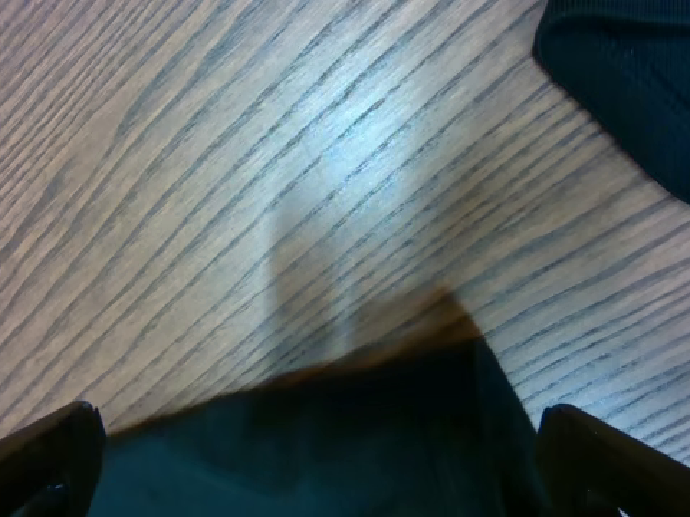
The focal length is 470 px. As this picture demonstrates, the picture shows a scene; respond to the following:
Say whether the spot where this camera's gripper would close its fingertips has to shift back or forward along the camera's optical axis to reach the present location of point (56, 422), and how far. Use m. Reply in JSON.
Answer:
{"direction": "back", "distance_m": 0.017}

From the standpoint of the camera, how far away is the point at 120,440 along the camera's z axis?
199 mm

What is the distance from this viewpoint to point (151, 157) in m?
0.171

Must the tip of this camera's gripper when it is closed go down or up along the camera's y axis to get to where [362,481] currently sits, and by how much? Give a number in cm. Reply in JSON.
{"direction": "down", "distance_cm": 5.3}

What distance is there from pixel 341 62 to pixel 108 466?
0.194 meters

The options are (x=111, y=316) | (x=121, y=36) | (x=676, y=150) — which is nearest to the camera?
(x=676, y=150)

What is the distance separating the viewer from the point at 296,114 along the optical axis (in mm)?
160

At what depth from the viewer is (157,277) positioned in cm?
18.1

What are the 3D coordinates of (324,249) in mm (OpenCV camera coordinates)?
(-8, -3, 168)

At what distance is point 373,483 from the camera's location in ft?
0.597

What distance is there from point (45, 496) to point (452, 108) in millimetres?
145

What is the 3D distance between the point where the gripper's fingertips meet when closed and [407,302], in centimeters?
8.0

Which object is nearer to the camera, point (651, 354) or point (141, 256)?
point (651, 354)

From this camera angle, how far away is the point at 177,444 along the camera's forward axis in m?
0.193

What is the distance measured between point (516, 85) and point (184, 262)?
5.19 inches

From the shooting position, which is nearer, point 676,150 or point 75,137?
point 676,150

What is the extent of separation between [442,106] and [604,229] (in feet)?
0.213

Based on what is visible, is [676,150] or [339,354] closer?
[676,150]

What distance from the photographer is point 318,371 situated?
17.8cm

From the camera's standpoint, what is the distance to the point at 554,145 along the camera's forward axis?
0.150 metres

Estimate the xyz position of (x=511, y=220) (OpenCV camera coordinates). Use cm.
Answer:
(5.4, -1.3, 15.6)

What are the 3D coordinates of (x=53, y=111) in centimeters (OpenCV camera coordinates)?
(-11.3, -5.7, 17.4)

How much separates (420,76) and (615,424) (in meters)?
0.135

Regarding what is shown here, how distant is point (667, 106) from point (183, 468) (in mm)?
217

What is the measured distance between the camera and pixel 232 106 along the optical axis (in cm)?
16.3

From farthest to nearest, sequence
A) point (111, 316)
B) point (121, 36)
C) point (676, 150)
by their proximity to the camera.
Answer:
point (111, 316)
point (121, 36)
point (676, 150)

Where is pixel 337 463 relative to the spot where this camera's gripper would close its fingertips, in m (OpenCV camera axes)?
(0.002, 0.046, 0.088)
